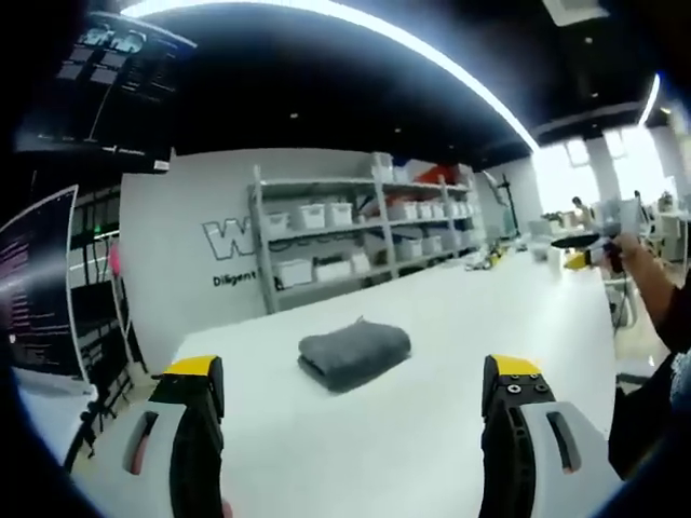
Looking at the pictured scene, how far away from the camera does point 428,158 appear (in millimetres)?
4413

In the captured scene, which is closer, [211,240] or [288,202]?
[211,240]

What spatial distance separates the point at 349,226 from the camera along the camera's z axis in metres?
2.546

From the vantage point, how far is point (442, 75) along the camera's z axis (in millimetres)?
2061

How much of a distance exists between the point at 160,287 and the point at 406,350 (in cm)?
259.2

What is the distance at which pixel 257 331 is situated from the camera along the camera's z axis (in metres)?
0.793

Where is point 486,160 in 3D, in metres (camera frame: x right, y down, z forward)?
(3.532, -2.528, 4.750)

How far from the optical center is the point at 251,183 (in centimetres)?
262.5

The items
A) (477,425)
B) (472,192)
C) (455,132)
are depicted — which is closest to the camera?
(477,425)

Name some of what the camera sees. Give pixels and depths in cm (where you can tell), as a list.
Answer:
- monitor [38,286]
- table [454,324]: 53.9 cm
- folded towel [354,353]: 38.9 cm

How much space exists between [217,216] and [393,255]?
87.49 inches

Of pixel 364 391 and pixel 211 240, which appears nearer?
pixel 364 391

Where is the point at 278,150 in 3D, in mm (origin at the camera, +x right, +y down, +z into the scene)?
(-994, -1507, 2850)

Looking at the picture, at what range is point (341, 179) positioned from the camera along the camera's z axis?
2584 mm

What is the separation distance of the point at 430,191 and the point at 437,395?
156.72 inches

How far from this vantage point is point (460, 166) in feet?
15.413

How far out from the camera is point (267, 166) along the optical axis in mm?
2753

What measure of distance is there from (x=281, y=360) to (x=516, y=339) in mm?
543
